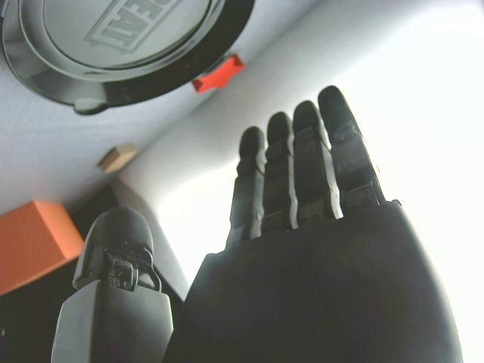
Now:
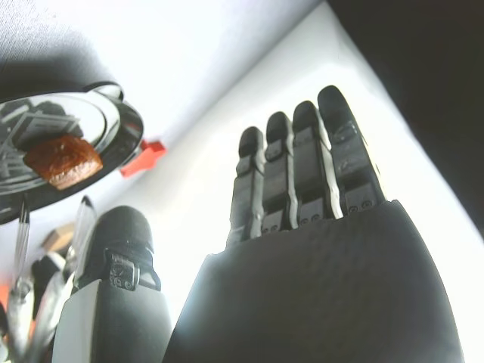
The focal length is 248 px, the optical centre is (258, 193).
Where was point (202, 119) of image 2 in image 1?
[283, 36]
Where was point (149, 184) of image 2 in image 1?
[210, 112]
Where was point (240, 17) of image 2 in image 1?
out of view
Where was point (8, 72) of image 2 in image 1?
out of view
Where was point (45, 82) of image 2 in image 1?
out of view
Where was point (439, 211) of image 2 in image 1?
out of view
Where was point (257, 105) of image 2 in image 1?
[351, 23]
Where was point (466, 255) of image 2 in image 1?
out of view
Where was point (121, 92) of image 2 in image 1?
out of view
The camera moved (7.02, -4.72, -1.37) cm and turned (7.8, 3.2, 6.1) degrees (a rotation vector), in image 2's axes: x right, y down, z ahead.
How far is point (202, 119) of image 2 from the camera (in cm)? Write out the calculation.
Match in image 1: (283, 36)
Lens distortion: small
Corrected for the turn = (283, 36) rotated by (-7.8, -3.2, -6.1) degrees = (254, 79)
Shift in x = 254 - 202 = 52 px
Pixels from centre = 254 - 258 = -4 px
Depth = (focal length * move right - pixels from centre * move ahead) / shift = (248 * 7.02 - (-4) * (-1.37)) / 52 = (1740.96 - 5.48) / 52 = 1735.48 / 52 = 33.4 cm
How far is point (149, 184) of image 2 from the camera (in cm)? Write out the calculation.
Match in image 1: (210, 112)
Lens distortion: small
Corrected for the turn = (210, 112) rotated by (-7.8, -3.2, -6.1) degrees = (191, 153)
Shift in x = 191 - 149 = 42 px
Pixels from centre = 191 - 258 = -67 px
Depth = (focal length * move right - pixels from centre * move ahead) / shift = (248 * 7.02 - (-67) * (-1.37)) / 42 = (1740.96 - 91.79) / 42 = 1649.17 / 42 = 39.3 cm
